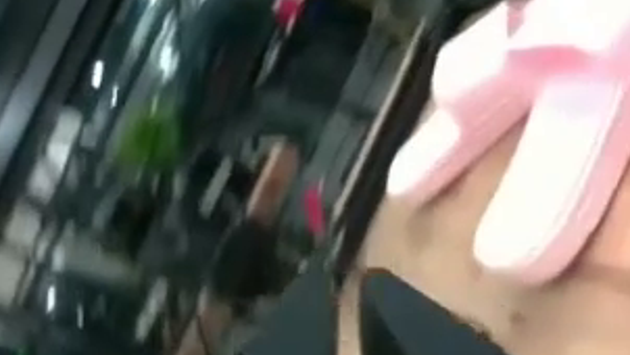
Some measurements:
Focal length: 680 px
### What is the direct line distance between the surface at (x=386, y=314) and the surface at (x=493, y=21)?
approximately 50 cm

### Give the depth of the surface at (x=372, y=59) relative to the camera.
approximately 496 cm

### Along the viewing direction, how far away is the surface at (x=232, y=67)?
approximately 485 cm

### The surface at (x=493, y=21) or the surface at (x=53, y=103), which one's closer?
the surface at (x=493, y=21)

### How much distance separates the camera from the surface at (x=420, y=168)?
approximately 61 cm

### please estimate depth for the surface at (x=347, y=76)
approximately 495 cm

